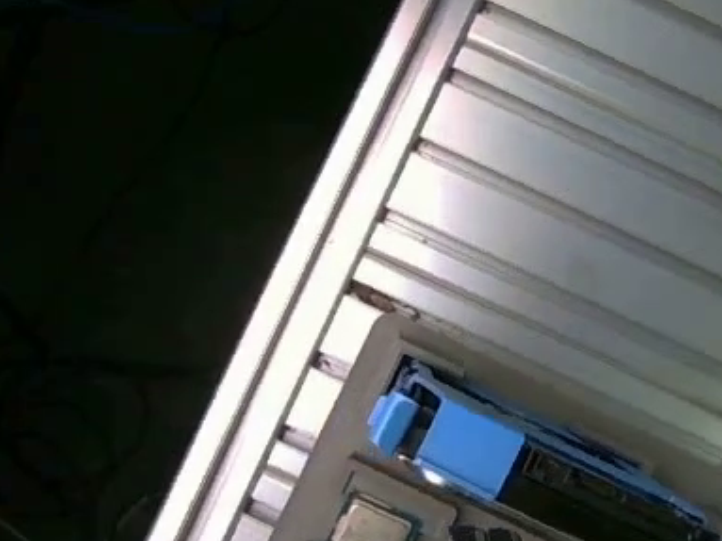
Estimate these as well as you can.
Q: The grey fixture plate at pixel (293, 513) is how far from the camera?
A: 36.4cm
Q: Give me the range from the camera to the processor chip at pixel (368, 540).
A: 34.9cm
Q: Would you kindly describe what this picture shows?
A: It shows a grooved, silvery metal surface beside a dark area, with a grey holder containing a blue and black part and a small metallic square piece near the bottom.
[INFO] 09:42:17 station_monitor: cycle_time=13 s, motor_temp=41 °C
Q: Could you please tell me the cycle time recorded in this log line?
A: The recorded cycle time is 13 s.
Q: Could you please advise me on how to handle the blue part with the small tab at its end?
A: Grip it gently by its solid sides and avoid forcing the small tab, as it may be a moving or fragile part.
